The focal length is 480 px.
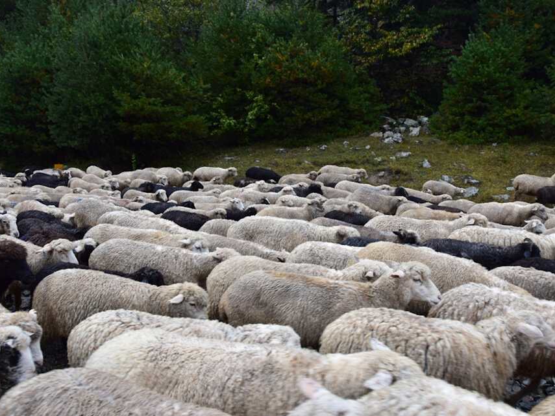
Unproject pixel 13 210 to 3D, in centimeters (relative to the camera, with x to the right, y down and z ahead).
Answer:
(-619, 6, 1143)

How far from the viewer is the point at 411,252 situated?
706 cm

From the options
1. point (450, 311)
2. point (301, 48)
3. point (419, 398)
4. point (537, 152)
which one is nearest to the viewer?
point (419, 398)

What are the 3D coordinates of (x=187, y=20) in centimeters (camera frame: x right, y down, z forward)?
(-606, -1271, 3283)

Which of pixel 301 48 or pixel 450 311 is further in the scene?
pixel 301 48

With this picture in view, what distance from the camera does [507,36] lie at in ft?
72.0

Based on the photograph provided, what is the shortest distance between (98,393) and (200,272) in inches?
147

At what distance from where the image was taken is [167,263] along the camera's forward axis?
23.6 feet

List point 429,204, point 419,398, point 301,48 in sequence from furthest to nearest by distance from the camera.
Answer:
point 301,48 > point 429,204 > point 419,398

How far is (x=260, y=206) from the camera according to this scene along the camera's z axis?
39.3 feet

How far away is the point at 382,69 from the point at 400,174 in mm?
11578

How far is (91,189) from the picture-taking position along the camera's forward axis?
55.2ft

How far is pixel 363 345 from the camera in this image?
4199mm

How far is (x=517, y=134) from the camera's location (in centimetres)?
2162

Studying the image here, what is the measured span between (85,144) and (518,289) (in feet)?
70.2

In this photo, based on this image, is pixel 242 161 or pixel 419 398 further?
pixel 242 161

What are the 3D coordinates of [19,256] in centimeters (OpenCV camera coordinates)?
(-340, 64, 643)

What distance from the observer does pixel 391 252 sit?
7.13m

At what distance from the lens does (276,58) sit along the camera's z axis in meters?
24.4

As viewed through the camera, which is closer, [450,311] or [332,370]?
[332,370]

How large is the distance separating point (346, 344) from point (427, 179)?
1538 cm

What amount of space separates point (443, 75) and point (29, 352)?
88.7 ft

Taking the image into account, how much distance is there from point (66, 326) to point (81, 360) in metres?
1.19
